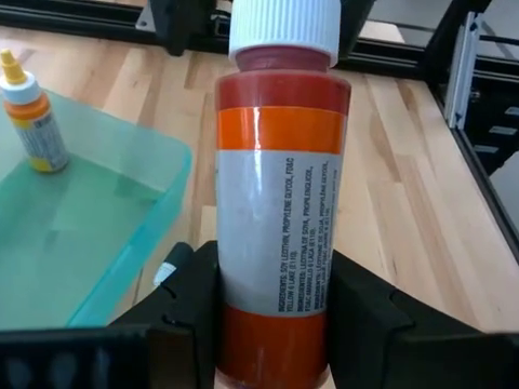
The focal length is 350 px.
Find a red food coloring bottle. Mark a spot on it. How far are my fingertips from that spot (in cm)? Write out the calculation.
Where the fingertips would meet: at (271, 259), depth ≈ 11.0 cm
Red food coloring bottle: at (276, 205), depth ≈ 7.6 cm
Forward = object depth - fingertip depth = 7.6 - 11.0 = -3.4 cm
Right of the fingertips ≈ -0.2 cm
Down from the fingertips ≈ -1.7 cm
Distance = sqrt(forward^2 + right^2 + down^2) = sqrt((-3.4)^2 + (-0.2)^2 + (-1.7)^2) = 3.8 cm
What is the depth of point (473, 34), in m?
0.473
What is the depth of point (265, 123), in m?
0.075
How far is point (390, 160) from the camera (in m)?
0.419
